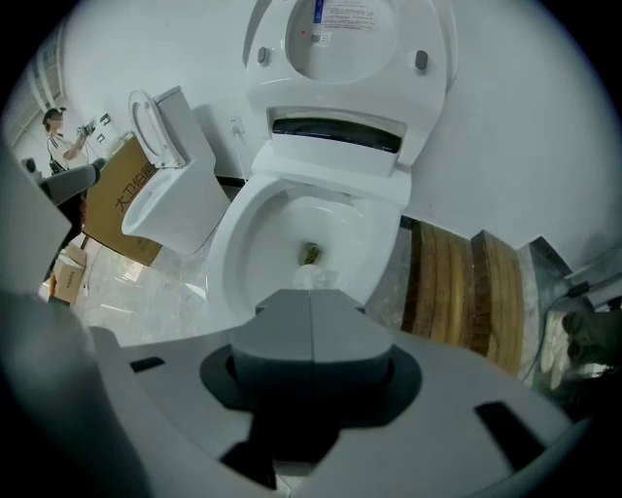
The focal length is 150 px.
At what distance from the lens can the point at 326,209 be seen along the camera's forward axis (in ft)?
1.49

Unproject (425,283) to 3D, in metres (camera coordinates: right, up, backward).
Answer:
(0.476, -0.150, -0.508)

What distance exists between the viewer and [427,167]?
0.41 m

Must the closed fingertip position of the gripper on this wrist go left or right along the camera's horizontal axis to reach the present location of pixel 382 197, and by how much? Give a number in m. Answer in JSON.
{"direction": "right", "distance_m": 0.165}

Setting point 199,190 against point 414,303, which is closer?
point 414,303

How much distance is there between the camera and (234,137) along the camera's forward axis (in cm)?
57.1

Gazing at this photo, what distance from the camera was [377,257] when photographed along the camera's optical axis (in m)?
0.26

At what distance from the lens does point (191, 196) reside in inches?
23.14

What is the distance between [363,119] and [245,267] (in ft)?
1.39

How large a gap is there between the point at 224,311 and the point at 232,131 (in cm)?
73.7

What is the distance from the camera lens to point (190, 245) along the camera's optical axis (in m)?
0.69

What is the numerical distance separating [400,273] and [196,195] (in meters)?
1.08

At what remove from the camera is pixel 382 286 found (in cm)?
61.3

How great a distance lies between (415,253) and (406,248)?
0.07 m

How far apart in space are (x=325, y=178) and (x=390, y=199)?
0.15 meters

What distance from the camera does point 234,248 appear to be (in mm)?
304

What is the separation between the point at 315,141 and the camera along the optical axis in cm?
28.0

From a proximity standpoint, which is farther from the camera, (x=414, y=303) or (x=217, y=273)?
(x=414, y=303)

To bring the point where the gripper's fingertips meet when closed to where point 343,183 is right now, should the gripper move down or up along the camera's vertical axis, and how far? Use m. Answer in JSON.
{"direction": "up", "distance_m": 0.196}

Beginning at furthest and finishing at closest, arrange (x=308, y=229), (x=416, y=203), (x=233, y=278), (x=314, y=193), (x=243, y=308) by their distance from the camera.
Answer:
(x=416, y=203), (x=308, y=229), (x=314, y=193), (x=233, y=278), (x=243, y=308)

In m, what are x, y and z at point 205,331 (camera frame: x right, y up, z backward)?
(-0.501, -0.402, -0.558)

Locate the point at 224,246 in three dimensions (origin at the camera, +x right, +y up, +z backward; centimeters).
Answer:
(-18.0, 0.2, -28.4)

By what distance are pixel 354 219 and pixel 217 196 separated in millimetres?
776

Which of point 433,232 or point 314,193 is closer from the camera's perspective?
point 314,193

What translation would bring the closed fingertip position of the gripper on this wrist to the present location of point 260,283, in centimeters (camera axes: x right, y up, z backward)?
(-12.3, -4.2, -26.3)

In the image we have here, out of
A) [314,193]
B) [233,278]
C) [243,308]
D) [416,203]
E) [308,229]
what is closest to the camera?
[243,308]

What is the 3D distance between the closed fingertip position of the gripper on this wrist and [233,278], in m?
0.23
